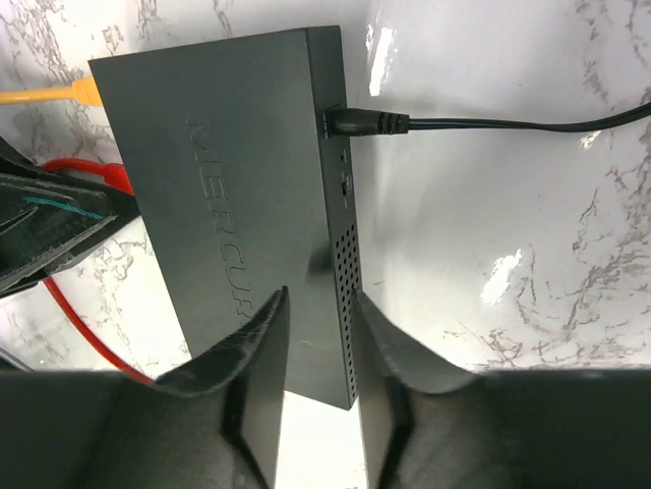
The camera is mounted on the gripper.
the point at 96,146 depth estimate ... 21.8cm
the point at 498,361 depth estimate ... 16.7cm
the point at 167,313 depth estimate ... 26.5cm
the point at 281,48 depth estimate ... 11.9cm
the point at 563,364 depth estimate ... 15.5cm
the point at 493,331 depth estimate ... 16.2cm
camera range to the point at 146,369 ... 31.9cm
